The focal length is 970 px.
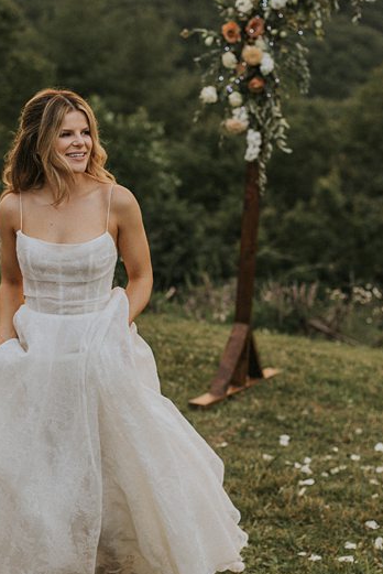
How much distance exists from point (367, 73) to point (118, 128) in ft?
91.7

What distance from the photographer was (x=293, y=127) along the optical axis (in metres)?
34.8

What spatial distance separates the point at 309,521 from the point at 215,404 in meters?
1.99

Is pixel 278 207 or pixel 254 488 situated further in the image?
pixel 278 207

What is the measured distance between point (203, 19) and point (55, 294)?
4617cm

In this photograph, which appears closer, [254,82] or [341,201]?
[254,82]

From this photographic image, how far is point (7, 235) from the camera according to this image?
13.8ft

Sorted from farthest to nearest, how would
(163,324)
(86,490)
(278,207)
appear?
(278,207)
(163,324)
(86,490)

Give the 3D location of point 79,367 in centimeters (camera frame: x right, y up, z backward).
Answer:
(-45, -33, -394)

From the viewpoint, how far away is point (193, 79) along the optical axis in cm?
4225

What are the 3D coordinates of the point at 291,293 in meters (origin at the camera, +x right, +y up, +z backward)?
(1.20, -0.08, -11.76)

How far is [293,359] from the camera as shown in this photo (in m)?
8.75

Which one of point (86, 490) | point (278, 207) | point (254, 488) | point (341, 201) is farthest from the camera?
point (278, 207)

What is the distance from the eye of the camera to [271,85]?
7349mm

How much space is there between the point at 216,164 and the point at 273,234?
599 centimetres

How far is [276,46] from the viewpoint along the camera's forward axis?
7318mm

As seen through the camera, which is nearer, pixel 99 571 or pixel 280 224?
pixel 99 571

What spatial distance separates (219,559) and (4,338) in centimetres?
136

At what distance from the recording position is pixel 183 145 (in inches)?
1314

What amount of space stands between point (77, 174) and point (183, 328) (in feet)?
18.1

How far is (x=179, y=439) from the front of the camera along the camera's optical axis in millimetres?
4187

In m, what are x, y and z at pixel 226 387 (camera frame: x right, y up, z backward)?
(0.27, -0.77, -7.53)

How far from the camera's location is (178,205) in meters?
16.1
